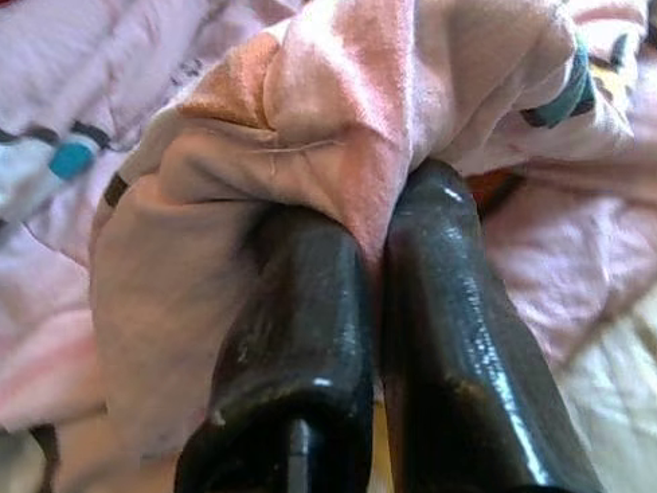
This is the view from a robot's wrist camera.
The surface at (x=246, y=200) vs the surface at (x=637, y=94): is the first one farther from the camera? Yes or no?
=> No.
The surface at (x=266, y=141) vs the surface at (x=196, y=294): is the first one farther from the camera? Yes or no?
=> No.
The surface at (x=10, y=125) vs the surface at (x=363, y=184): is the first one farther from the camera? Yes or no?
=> Yes.
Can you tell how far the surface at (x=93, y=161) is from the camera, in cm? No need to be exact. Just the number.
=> 36
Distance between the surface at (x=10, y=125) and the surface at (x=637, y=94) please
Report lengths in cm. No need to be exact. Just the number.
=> 35
